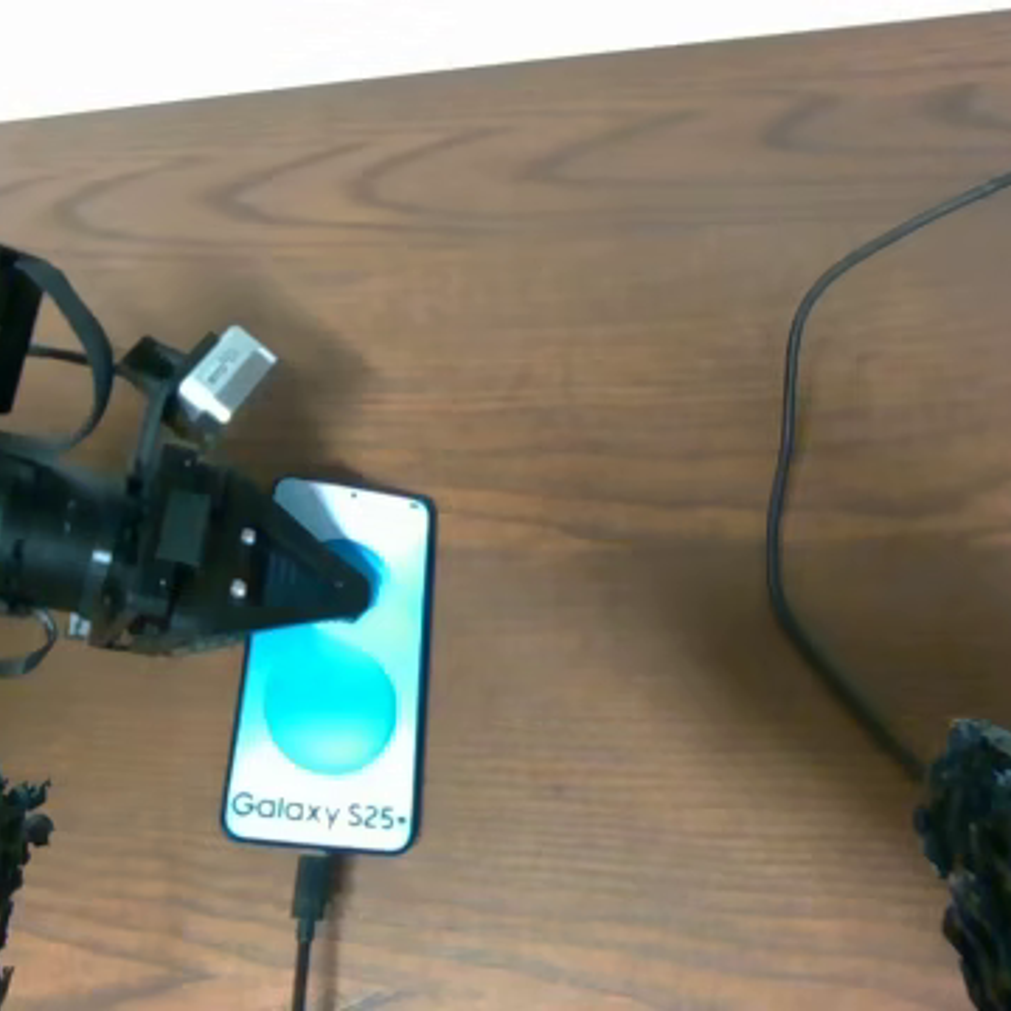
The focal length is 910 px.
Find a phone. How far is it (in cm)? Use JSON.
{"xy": [329, 725], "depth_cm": 37.2}
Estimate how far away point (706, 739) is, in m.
0.357
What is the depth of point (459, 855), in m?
0.353
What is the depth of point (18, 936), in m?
0.367
